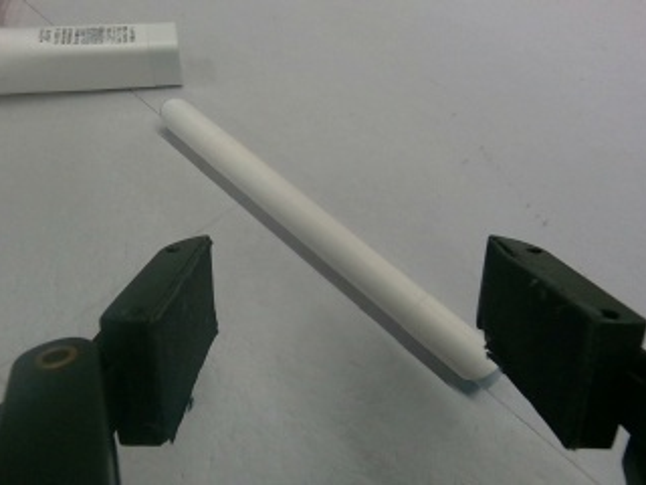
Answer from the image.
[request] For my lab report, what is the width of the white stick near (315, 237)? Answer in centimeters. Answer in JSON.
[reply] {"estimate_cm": 1.2}
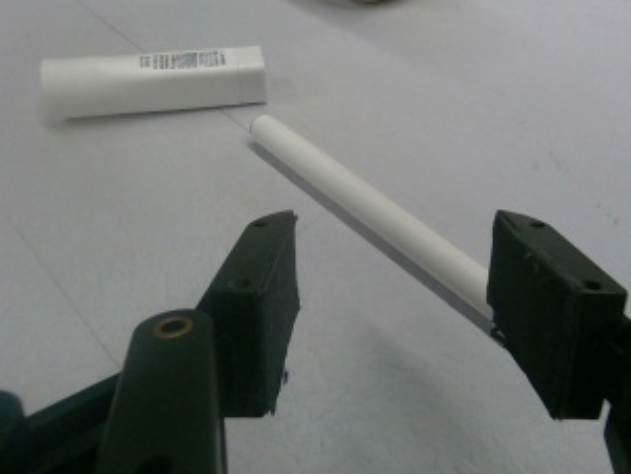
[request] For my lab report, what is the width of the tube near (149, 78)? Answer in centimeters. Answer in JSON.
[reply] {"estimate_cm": 2.4}
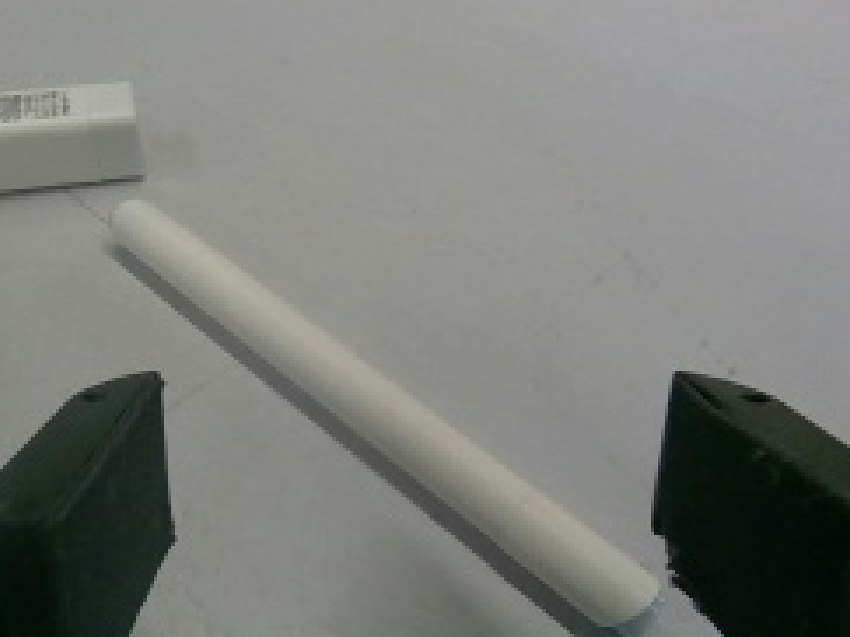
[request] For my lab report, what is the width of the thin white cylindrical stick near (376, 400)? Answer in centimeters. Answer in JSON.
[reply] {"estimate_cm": 1.1}
